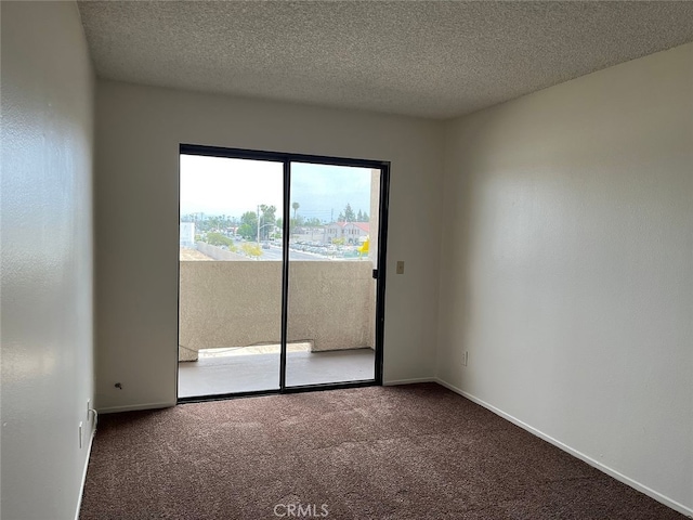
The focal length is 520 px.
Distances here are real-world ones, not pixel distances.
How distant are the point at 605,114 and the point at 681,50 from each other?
1.70 feet

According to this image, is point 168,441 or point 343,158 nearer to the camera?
point 168,441

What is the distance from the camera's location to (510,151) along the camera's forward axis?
3.93 meters

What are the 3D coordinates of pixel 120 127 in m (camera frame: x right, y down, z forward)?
(-1.62, -0.95, 3.72)

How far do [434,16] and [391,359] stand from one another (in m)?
3.02

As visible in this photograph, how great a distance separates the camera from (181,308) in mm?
4059

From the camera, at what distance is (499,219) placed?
404cm

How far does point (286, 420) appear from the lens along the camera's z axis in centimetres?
370

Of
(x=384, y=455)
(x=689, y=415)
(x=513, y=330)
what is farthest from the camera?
(x=513, y=330)

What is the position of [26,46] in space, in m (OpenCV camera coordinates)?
(-0.82, -0.55, 1.33)

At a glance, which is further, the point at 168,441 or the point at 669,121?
the point at 168,441

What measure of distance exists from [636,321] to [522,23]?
1746 millimetres

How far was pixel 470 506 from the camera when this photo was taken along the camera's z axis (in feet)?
8.71

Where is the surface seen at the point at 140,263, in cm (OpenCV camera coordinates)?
(-153, 3, 383)

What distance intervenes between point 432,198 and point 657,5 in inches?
101

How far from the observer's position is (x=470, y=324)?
14.3ft

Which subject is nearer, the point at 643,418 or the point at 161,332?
the point at 643,418

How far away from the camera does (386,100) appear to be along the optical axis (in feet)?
13.1

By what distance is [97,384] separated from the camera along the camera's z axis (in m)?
3.75

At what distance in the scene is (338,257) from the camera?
4.50 m

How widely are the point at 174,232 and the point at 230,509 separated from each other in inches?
83.0

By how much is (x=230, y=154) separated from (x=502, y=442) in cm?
291

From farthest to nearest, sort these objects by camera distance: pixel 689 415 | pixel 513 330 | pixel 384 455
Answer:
pixel 513 330
pixel 384 455
pixel 689 415
